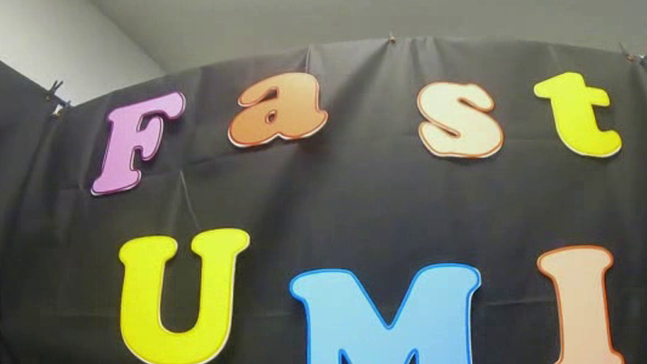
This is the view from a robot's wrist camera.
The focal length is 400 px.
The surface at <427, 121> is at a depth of 79.1 cm.
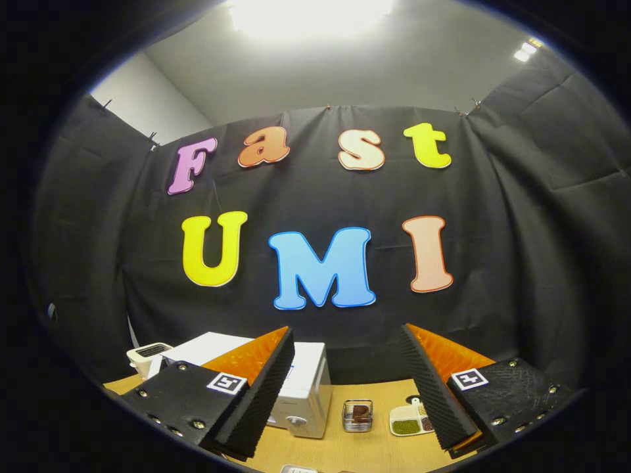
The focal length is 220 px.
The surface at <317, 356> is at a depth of 44.7 cm.
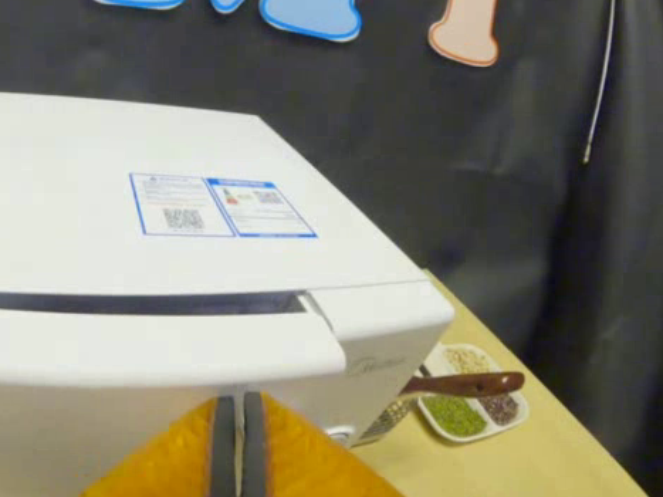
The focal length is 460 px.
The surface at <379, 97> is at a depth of 63.7 cm.
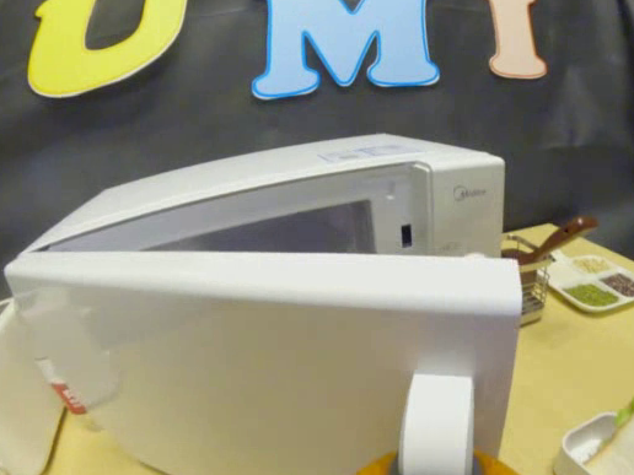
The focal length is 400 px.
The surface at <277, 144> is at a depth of 69.9 cm.
